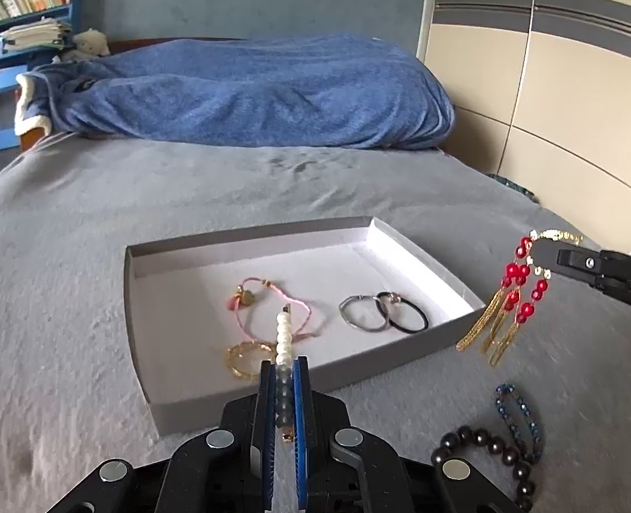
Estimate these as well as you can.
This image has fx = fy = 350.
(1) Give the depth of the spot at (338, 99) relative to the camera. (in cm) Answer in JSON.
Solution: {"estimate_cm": 100.6}
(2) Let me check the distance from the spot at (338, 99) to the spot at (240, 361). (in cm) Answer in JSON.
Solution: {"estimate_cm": 96.4}
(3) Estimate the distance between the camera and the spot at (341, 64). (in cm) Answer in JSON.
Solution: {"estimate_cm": 104.8}
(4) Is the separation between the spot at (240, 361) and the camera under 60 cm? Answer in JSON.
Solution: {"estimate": true}
